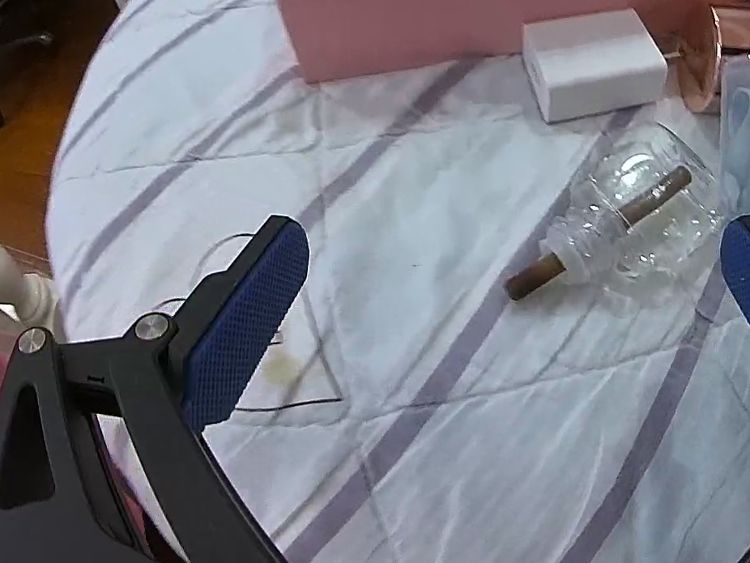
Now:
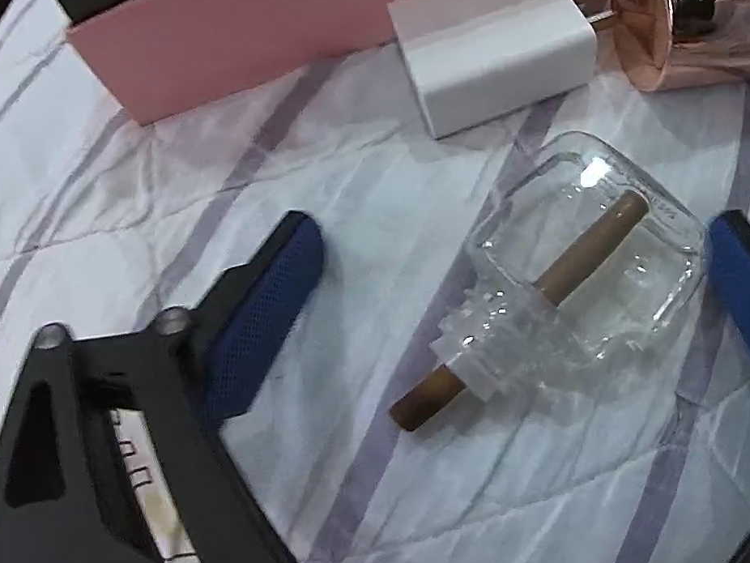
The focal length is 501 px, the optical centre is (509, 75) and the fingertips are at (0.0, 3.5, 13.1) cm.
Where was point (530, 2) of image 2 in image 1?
[624, 38]
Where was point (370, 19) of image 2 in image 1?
[507, 34]
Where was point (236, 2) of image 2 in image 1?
[419, 4]
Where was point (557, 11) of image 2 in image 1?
[643, 47]
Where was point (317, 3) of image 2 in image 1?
[474, 16]
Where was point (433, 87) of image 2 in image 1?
[555, 84]
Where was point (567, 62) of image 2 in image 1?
[646, 83]
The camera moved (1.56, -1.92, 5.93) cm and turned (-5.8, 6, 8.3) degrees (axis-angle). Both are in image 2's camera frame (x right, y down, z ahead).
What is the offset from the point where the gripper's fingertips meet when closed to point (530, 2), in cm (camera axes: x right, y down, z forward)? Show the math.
In image 1: (624, 38)
Lens distortion: too large to triangulate
Depth by eye: about 13.9 cm
Right of the camera = (x - centre x) * depth / focal length = (530 - 509) * 13.9 / 501 = 0.6 cm
Down from the camera = (y - centre y) * depth / focal length = (2 - 75) * 13.9 / 501 = -2.0 cm
From the fingertips = (right, down, depth) - fingertips = (0.6, -2.0, 13.9) - (0.0, 3.5, 13.1) = (0.6, -5.5, 0.8) cm
Between the fingers? no
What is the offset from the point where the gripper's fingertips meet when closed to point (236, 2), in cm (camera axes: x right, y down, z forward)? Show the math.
In image 1: (419, 4)
Lens distortion: too large to triangulate
Depth by eye: about 11.9 cm
Right of the camera: about -7.4 cm
Down from the camera: about -1.9 cm
From the fingertips = (right, down, depth) - fingertips = (-7.4, -1.9, 11.9) - (0.0, 3.5, 13.1) = (-7.4, -5.4, -1.2) cm
Between the fingers? no
